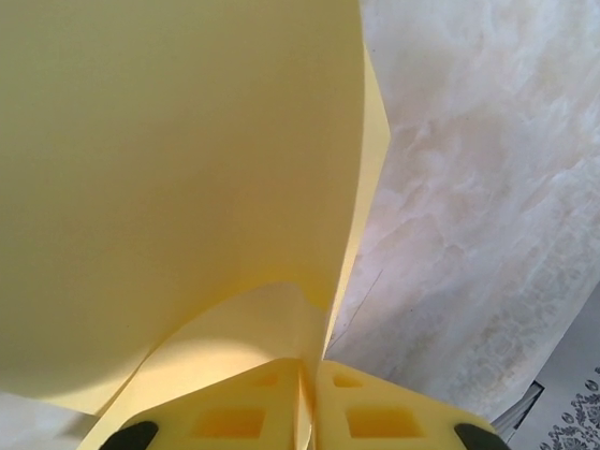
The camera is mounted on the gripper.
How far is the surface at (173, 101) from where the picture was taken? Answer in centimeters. 7.0 cm
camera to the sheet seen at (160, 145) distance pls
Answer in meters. 0.072 m
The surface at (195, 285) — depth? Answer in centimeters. 9.1 cm
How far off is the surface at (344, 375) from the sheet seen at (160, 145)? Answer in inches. 2.1 in
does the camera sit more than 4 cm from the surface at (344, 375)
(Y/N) Y
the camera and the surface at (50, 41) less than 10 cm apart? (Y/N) Y
